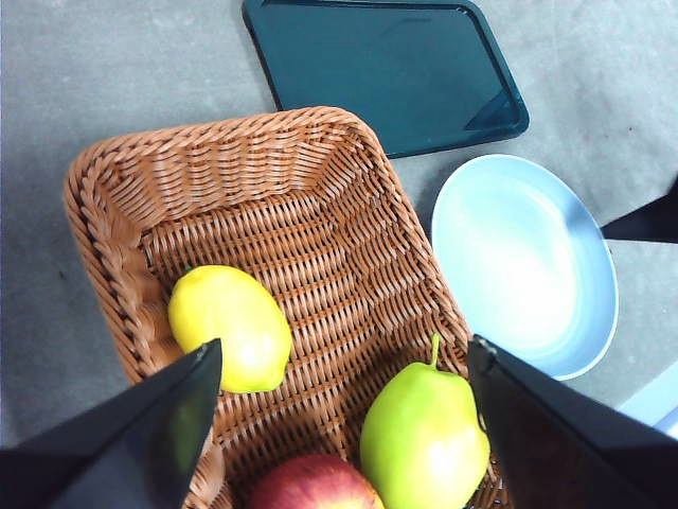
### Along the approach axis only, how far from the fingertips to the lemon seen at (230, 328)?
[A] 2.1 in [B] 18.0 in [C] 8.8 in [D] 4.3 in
[D]

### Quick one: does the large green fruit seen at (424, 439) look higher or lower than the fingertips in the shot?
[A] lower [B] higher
[A]

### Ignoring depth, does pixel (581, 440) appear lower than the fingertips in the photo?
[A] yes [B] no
[A]

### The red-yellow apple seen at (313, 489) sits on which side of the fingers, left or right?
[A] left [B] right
[A]

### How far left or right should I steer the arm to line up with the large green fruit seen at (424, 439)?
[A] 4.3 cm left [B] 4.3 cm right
[B]

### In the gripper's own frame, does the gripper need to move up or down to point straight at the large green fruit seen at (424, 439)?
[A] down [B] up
[A]

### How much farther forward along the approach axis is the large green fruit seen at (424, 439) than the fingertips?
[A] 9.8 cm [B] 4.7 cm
[A]

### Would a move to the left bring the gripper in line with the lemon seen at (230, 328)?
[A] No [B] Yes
[B]

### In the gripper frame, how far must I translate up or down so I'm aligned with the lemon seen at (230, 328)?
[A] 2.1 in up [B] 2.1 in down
[B]

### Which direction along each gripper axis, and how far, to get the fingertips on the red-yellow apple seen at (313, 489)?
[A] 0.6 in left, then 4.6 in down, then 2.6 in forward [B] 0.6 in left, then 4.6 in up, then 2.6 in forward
[A]

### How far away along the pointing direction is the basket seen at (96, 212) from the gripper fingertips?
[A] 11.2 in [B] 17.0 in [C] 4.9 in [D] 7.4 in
[C]

